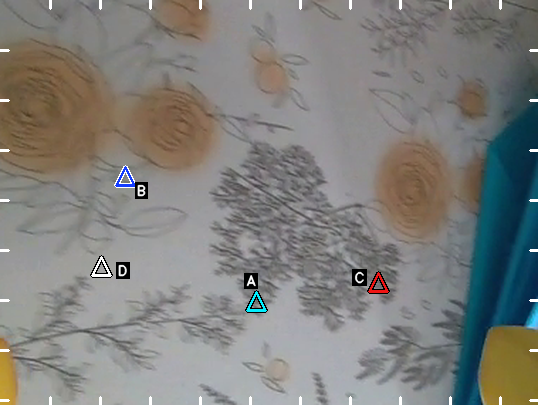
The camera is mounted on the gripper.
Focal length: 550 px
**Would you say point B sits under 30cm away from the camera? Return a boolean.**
true

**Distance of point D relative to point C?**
10.8cm

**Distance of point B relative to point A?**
6.2cm

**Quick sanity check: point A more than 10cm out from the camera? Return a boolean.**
true

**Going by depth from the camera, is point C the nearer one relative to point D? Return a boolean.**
false

